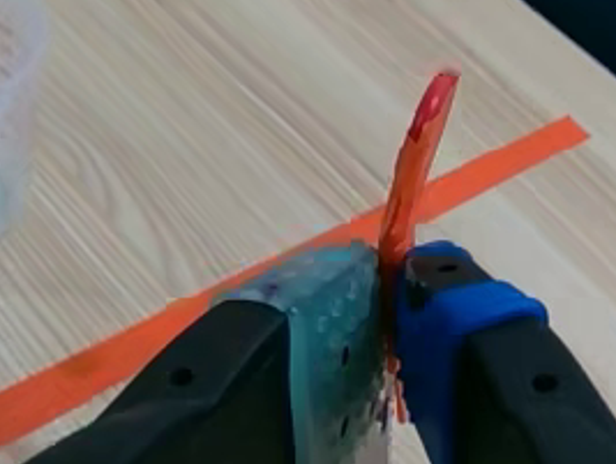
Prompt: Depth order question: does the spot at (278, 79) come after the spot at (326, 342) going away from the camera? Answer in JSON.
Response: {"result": true}

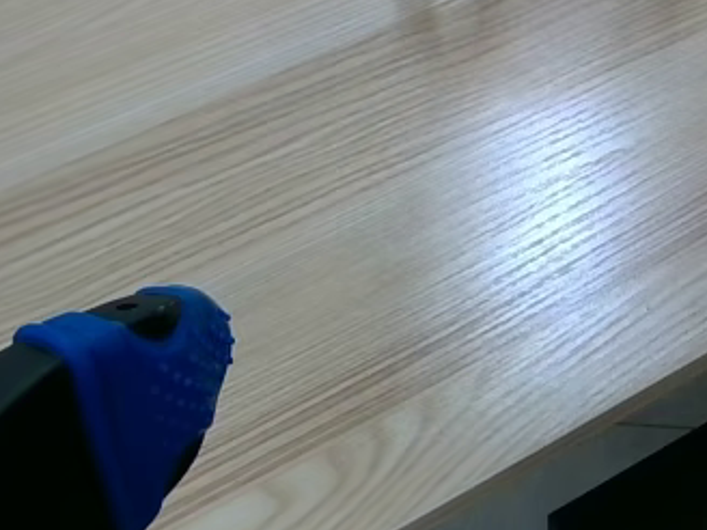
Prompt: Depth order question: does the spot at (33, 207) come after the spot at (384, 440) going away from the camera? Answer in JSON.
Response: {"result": true}

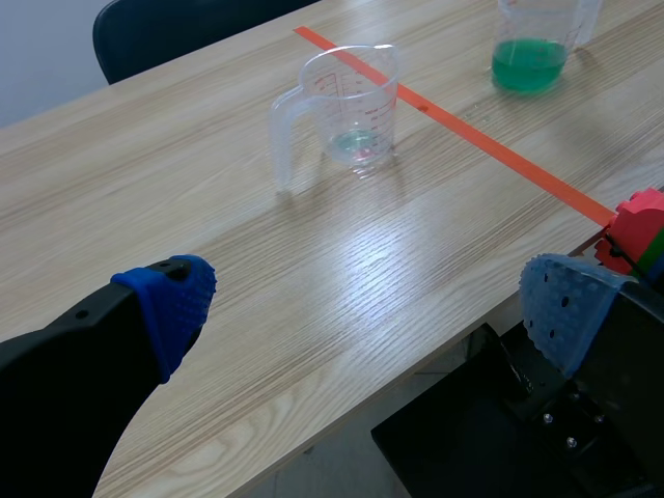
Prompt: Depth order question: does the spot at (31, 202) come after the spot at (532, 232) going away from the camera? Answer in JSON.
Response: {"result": true}

